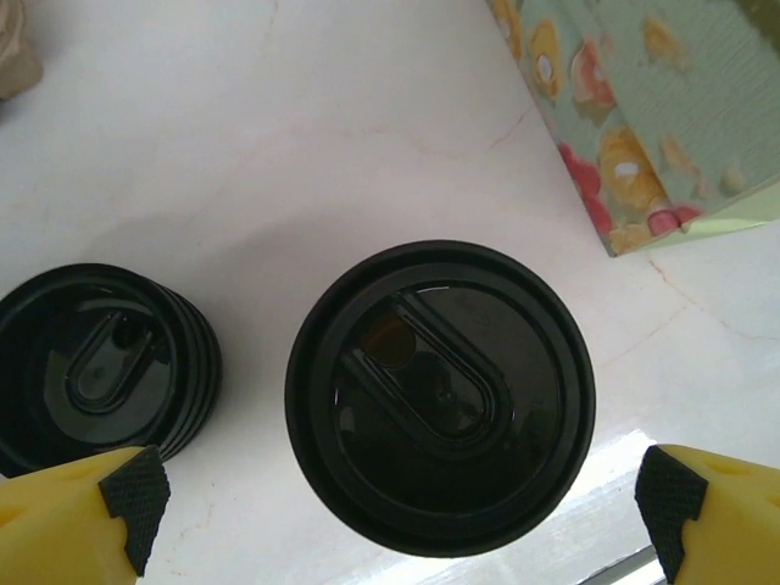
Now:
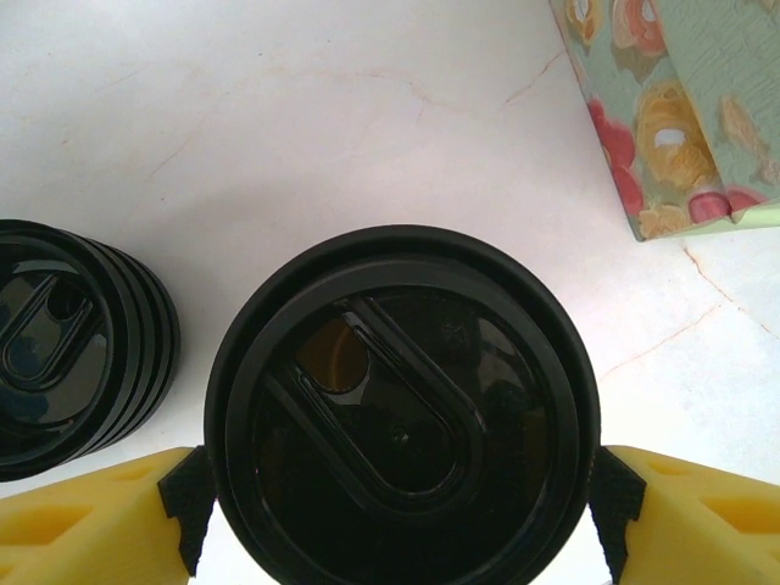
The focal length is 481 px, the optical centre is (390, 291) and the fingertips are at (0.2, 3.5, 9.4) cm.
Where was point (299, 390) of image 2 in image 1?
[364, 366]
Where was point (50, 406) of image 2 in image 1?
[115, 426]
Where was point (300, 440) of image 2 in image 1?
[371, 402]
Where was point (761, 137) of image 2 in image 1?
[692, 163]
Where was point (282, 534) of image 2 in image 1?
[357, 473]
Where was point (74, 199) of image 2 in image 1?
[119, 247]
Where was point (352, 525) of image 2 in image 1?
[415, 466]
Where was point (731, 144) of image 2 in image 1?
[672, 170]
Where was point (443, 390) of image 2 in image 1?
[476, 358]
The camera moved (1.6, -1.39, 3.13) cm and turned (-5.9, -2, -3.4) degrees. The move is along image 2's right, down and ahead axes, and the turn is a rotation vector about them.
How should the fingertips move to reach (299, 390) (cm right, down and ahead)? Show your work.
Match in image 1: (364, 366)
Lens distortion: small
With the camera's turn undone = (364, 366) rotated by (5.9, 2, 3.4) degrees = (378, 315)
Parallax in x = 378 − 299 = 79 px
Pixels from centre = 378 − 390 = -12 px
Depth = (focal length × move right − pixels from centre × move ahead) ÷ parallax = (481 × 1.6 − (-12) × 3.13) ÷ 79 = (769.6 − (-37.56)) ÷ 79 = 807.16 ÷ 79 = 10.2 cm
Right of the camera = (x − centre x) × depth ÷ focal length = (299 − 390) × 10.2 ÷ 481 = -1.9 cm
Down from the camera = (y − centre y) × depth ÷ focal length = (390 − 291) × 10.2 ÷ 481 = 2.1 cm
Offset = (right, down, depth) − fingertips = (-1.9, 2.1, 10.2) − (0.2, 3.5, 9.4) = (-2.1, -1.4, 0.8) cm
Would the fingertips close on that exact spot? maybe
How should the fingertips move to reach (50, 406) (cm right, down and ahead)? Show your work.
Match in image 1: (115, 426)
Lens distortion: small
With the camera's turn undone = (115, 426) rotated by (5.9, 2, 3.4) degrees = (137, 357)
Parallax in x = 137 − 50 = 87 px
Pixels from centre = 137 − 390 = -253 px
Depth = (focal length × move right − pixels from centre × move ahead) ÷ parallax = (481 × 1.6 − (-253) × 3.13) ÷ 87 = (769.6 − (-791.89)) ÷ 87 = 1561.49 ÷ 87 = 17.9 cm
Right of the camera = (x − centre x) × depth ÷ focal length = (50 − 390) × 17.9 ÷ 481 = -12.7 cm
Down from the camera = (y − centre y) × depth ÷ focal length = (406 − 291) × 17.9 ÷ 481 = 4.3 cm
Offset = (right, down, depth) − fingertips = (-12.7, 4.3, 17.9) − (0.2, 3.5, 9.4) = (-12.9, 0.8, 8.5) cm
Would the fingertips close on that exact spot? no
